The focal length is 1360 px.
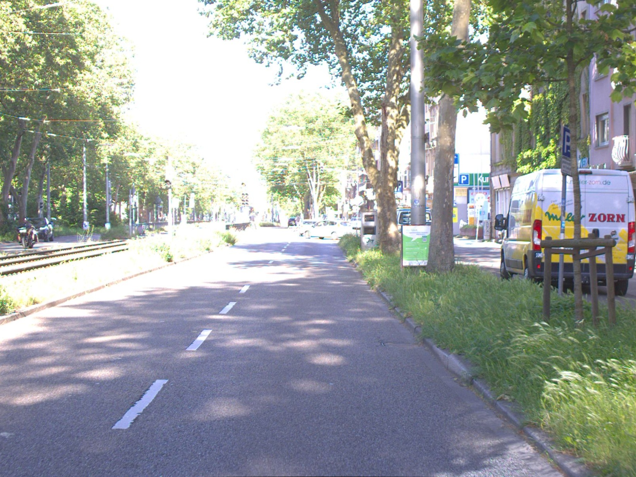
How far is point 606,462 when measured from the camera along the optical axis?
7850 mm

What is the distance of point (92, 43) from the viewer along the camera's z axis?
71.8m

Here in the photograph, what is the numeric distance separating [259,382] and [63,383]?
5.76 ft

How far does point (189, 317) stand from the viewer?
20045 millimetres

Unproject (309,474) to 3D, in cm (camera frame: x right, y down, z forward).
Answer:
(-5, 137, 796)

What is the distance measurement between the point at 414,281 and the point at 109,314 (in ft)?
24.5

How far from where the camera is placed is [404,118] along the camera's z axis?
42246mm

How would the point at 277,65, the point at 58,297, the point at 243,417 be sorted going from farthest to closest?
the point at 277,65 > the point at 58,297 > the point at 243,417

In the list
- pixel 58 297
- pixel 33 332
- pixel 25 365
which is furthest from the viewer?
pixel 58 297

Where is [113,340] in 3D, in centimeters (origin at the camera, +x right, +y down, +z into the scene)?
(-246, 123, 1642)

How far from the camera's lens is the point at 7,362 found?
13848mm

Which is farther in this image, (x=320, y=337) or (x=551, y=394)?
(x=320, y=337)

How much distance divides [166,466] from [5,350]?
7.33m

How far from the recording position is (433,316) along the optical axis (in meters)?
18.3

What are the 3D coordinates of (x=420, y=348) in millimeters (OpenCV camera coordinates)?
(1210, 1290, 16130)

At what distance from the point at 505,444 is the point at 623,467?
1832 mm

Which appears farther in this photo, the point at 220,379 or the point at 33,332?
the point at 33,332

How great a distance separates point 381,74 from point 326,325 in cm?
2799

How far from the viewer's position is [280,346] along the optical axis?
1605 cm

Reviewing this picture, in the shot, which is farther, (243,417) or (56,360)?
(56,360)

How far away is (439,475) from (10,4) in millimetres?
57753

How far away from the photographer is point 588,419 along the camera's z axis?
340 inches

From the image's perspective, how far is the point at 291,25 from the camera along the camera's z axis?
136ft
